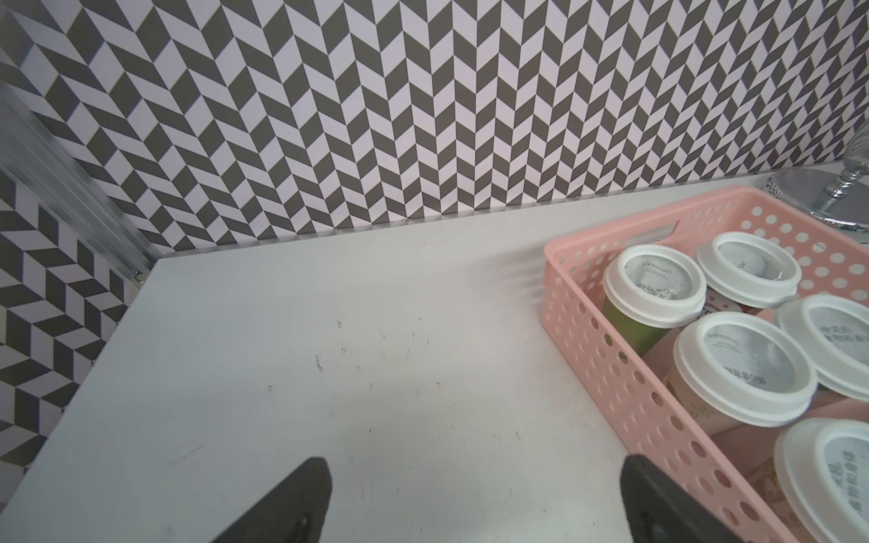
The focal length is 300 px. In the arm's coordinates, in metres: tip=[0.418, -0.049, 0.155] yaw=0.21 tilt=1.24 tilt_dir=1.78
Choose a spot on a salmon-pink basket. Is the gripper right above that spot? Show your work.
Salmon-pink basket: pixel (656, 428)
Going straight down, the gripper lands at: (459, 535)
Gap right in the image ≈ 0.119 m
Gap up in the image ≈ 0.042 m
Image right, in the arm's axes = (cos(yaw), sin(yaw)) = (cos(0.21), sin(0.21)) = (0.978, 0.208)
Image up, in the arm's axes = (-sin(yaw), cos(yaw)) = (-0.208, 0.978)
Move = gap right · image right + gap up · image up = 0.119 · (0.978, 0.208) + 0.042 · (-0.208, 0.978) = (0.108, 0.066) m
Target = tip + move = (0.418, -0.049) + (0.108, 0.066) = (0.526, 0.017) m
Distance to move = √(0.108² + 0.066²) = 0.127 m
Lined up (within 0.02 m)? 0.127 ≥ 0.02, so no
